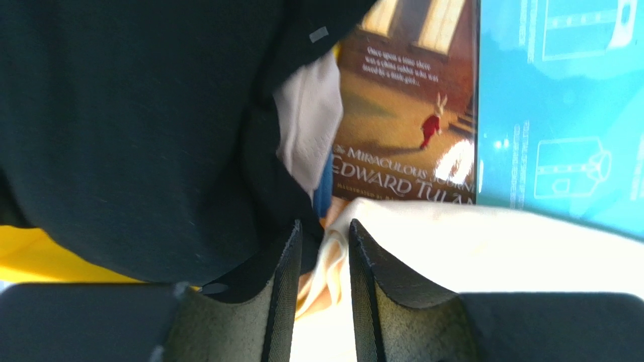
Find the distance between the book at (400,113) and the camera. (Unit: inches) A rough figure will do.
8

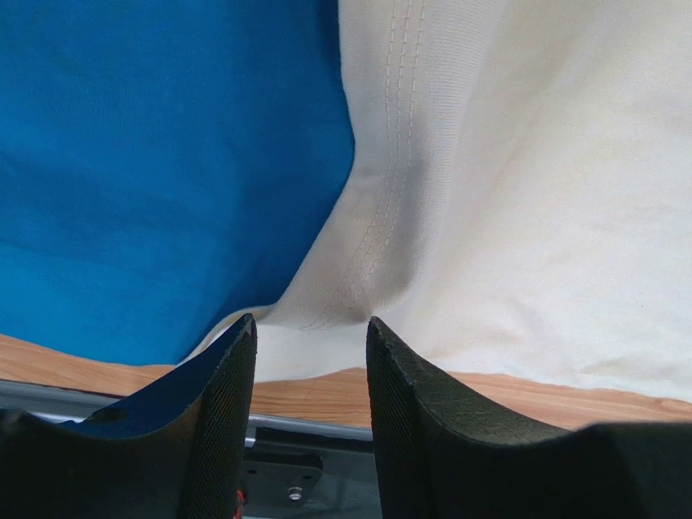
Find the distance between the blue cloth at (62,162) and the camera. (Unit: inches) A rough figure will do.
6

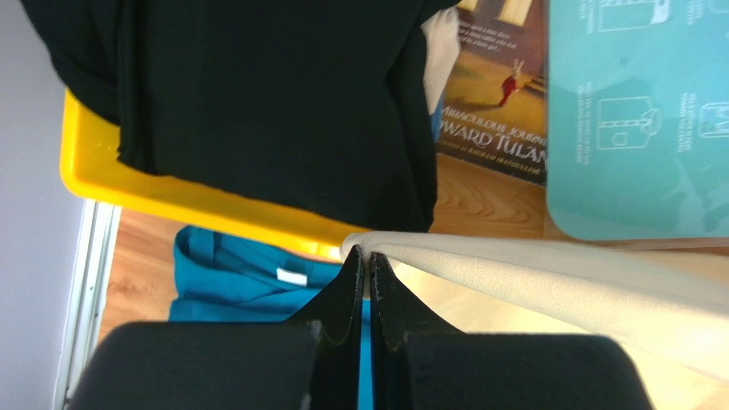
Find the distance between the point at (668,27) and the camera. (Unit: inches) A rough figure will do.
10

